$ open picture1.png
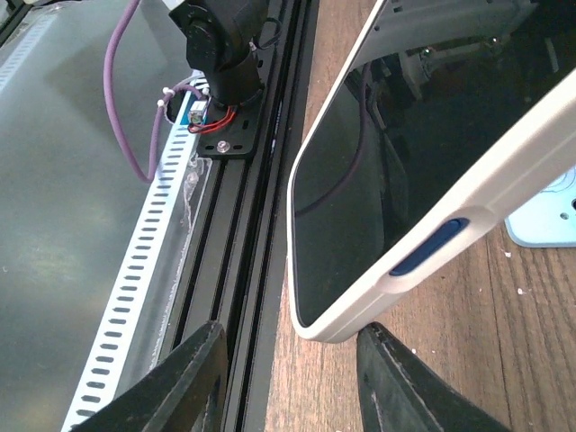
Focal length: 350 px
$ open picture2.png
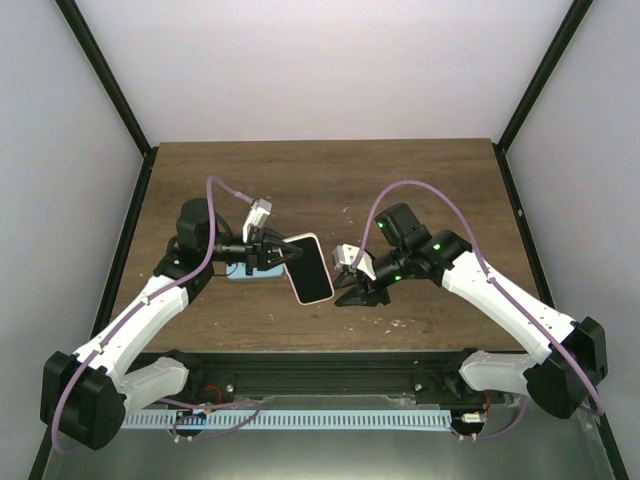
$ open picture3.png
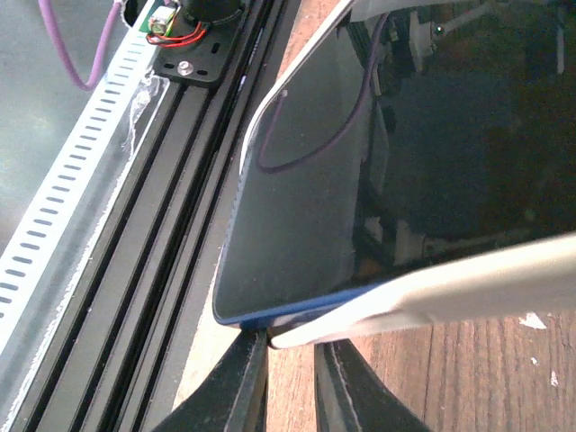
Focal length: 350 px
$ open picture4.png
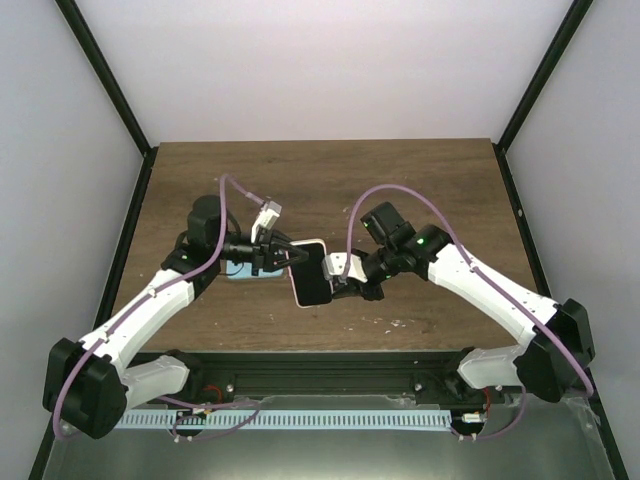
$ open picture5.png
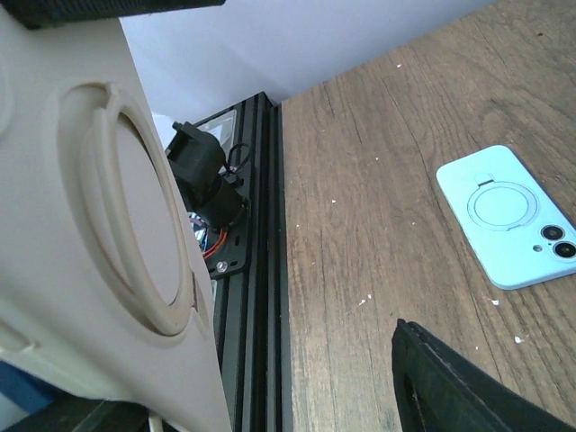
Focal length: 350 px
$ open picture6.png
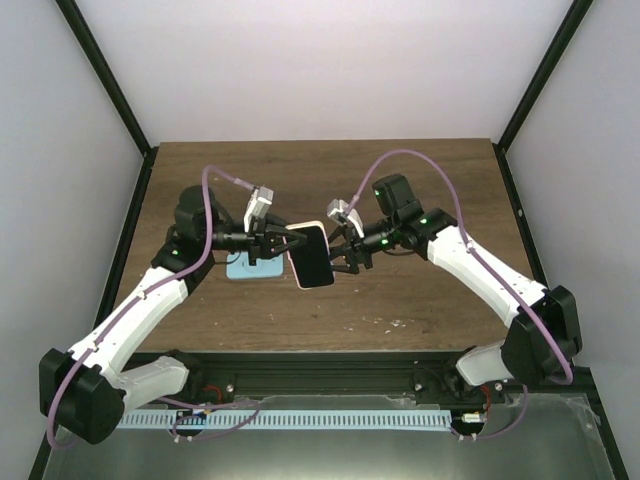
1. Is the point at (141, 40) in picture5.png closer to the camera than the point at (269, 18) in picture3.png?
nope
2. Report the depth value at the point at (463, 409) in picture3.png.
0.252 metres
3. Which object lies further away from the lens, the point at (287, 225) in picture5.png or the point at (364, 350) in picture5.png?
the point at (287, 225) in picture5.png
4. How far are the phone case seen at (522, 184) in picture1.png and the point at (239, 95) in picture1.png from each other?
0.405 metres
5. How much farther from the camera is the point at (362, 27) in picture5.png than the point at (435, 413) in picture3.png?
0.361 metres
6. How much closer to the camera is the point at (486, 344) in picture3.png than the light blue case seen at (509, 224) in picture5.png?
0.046 metres
